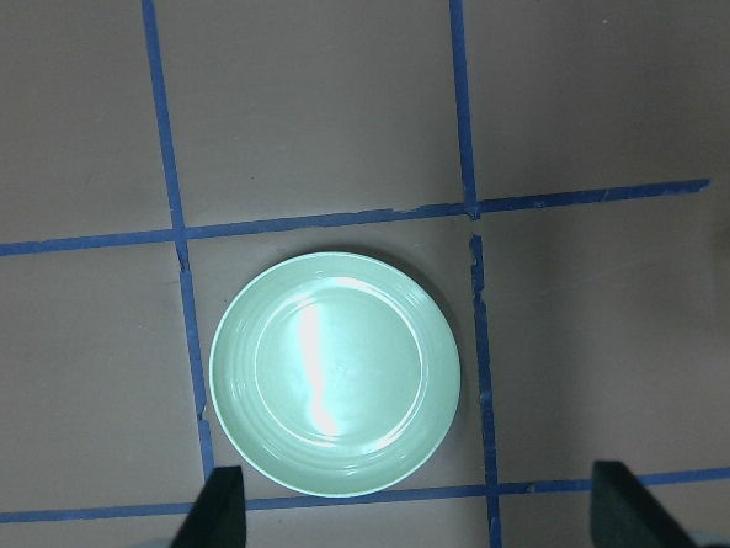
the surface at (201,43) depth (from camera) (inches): 18.0
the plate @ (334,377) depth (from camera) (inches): 19.0
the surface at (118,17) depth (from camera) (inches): 18.0
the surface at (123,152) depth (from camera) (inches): 18.6
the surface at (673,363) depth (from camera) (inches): 18.5
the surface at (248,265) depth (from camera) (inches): 18.8
